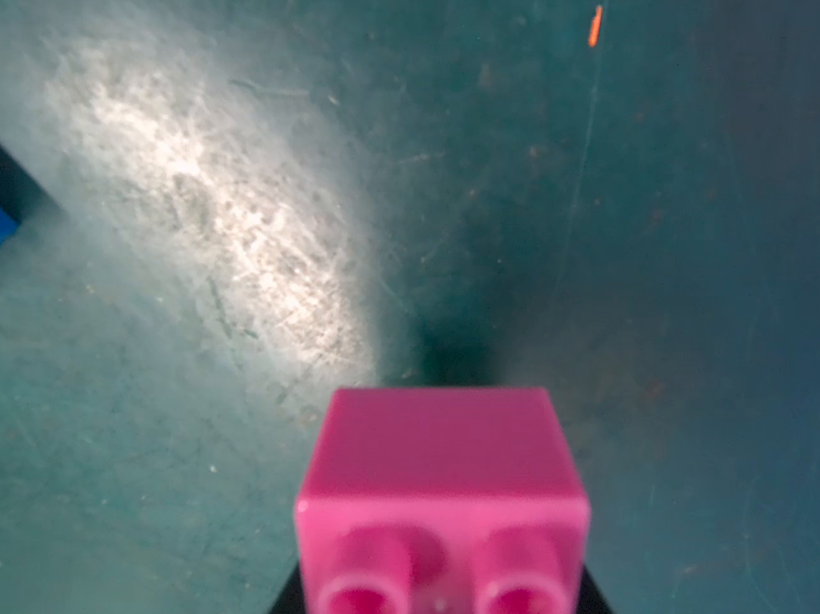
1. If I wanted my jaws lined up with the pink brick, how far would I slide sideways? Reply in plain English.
Estimate: 0.2 cm left.
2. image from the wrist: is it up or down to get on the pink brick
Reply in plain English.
Shift up, then it points at the pink brick.
